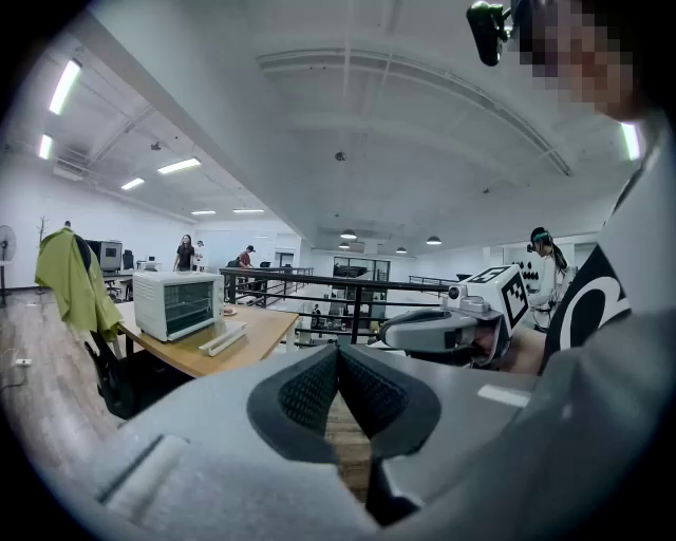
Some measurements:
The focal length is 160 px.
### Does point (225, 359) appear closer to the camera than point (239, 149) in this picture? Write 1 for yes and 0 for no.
1

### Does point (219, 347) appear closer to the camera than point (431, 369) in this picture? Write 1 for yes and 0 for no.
0

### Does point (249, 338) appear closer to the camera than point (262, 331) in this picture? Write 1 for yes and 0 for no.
1

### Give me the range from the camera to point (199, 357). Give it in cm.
I'd estimate 43 cm.

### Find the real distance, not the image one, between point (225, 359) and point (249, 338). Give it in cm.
I get 20 cm.

